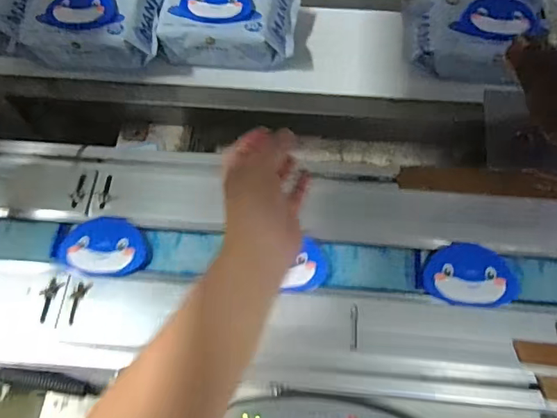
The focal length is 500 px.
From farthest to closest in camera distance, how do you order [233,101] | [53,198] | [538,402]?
[233,101], [53,198], [538,402]

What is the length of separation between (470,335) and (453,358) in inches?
1.15

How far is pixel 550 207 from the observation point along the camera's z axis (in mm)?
541

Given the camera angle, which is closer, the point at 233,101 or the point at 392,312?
the point at 392,312

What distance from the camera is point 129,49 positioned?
65.7cm

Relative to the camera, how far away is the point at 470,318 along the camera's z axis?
1.667ft

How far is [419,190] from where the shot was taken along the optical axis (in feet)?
1.908

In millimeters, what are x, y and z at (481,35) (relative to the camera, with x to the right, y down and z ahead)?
(254, -217, 627)

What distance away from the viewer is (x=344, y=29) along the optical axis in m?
0.726

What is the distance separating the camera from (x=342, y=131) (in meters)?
0.812

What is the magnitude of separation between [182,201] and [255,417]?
25.1 centimetres

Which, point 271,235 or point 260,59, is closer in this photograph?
point 271,235

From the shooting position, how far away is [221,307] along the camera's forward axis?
1.172 ft

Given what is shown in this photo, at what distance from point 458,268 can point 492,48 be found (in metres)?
0.289

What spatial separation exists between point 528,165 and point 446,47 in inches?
7.23

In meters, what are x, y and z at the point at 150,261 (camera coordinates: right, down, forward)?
(-0.142, 0.058, 0.555)

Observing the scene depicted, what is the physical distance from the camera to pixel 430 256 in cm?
53.8

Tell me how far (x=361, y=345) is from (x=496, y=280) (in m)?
0.156

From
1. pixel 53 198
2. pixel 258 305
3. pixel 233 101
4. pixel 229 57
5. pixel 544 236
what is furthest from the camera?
pixel 233 101

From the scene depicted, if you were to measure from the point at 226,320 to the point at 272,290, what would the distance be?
41mm

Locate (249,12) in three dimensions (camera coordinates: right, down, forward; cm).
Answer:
(-3.8, -25.8, 65.8)

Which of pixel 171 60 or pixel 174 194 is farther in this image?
pixel 171 60

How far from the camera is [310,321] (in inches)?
20.07
